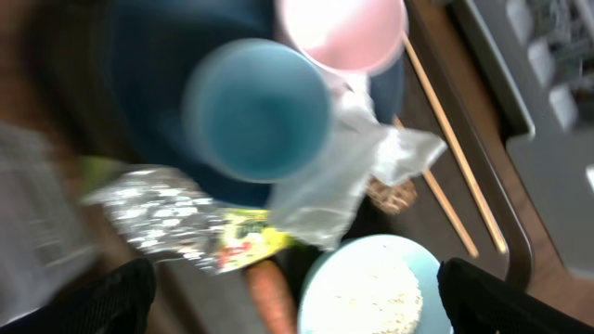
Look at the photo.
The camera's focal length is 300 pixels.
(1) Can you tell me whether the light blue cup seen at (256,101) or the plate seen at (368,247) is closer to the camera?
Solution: the light blue cup
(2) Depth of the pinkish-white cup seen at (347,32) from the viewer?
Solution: 18.9 cm
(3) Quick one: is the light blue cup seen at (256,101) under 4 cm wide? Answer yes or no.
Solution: no
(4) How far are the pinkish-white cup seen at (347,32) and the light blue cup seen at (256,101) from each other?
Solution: 7.4 cm
